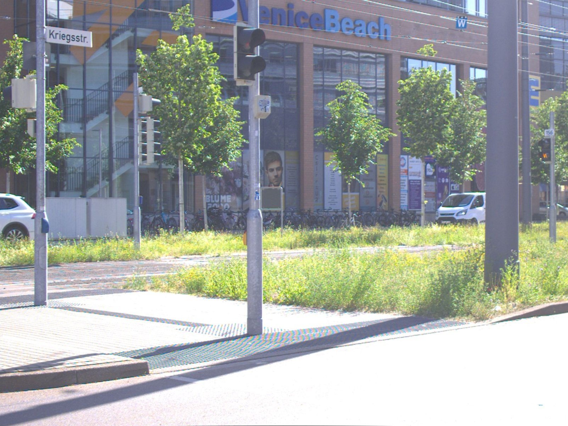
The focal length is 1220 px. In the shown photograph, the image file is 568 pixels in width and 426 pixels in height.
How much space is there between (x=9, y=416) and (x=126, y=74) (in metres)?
52.1

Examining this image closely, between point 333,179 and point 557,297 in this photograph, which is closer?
point 557,297

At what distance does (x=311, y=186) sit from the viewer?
69.4 m

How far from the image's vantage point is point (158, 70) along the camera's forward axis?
3492 centimetres

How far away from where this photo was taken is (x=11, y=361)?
9807mm

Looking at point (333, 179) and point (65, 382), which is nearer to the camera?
point (65, 382)

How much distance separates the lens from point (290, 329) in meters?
13.1

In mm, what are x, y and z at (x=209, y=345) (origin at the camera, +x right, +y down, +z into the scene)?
(-714, 1260, 11621)

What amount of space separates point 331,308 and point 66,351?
546cm

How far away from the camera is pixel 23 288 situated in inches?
756

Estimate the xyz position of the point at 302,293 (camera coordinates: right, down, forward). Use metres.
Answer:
(0.24, 1.05, 15.92)

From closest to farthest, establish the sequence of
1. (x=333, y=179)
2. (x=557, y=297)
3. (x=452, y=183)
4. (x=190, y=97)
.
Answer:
(x=557, y=297)
(x=190, y=97)
(x=333, y=179)
(x=452, y=183)

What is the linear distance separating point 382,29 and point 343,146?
16.9m

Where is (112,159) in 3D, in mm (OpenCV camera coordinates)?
(-8385, -2569, 59195)

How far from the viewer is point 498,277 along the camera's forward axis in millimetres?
16212

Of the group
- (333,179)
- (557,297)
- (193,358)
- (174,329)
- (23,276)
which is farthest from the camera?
(333,179)

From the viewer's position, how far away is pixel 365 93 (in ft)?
191

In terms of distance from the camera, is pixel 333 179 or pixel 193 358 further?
pixel 333 179

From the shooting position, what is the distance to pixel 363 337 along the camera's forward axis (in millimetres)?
12470

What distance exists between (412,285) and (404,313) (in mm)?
633

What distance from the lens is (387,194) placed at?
7389 cm

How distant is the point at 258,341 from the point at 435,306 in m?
3.59

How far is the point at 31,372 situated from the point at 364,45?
209 ft
